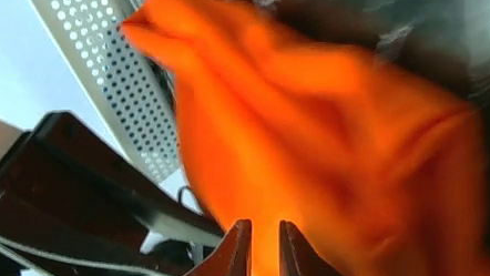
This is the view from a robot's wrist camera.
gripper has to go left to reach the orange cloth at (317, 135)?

No.

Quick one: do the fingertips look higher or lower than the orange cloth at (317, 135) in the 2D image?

Lower.

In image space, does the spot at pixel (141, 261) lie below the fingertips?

Yes.

